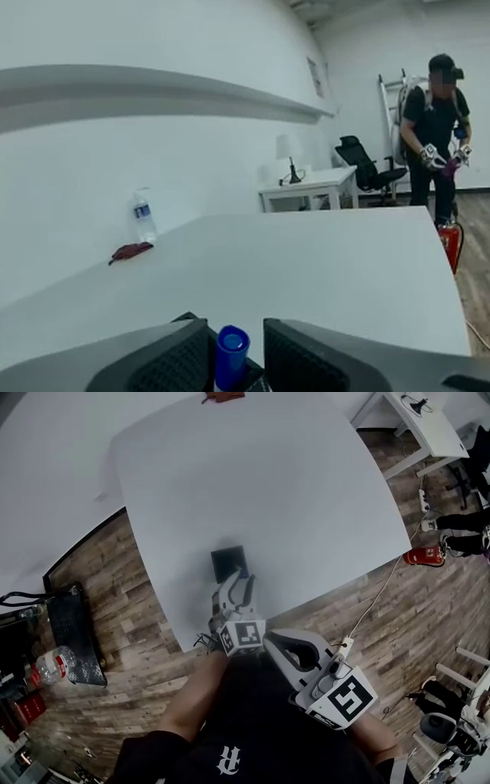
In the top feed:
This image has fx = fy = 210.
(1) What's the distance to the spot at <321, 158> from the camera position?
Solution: Maybe 245.8 centimeters.
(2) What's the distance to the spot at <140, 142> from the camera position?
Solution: Maybe 77.9 centimeters.
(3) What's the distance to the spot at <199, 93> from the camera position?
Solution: Maybe 104.0 centimeters.
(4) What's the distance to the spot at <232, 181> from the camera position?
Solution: Maybe 119.9 centimeters.
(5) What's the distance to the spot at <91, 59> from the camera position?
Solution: Maybe 51.0 centimeters.
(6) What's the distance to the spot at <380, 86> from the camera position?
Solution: Maybe 251.2 centimeters.
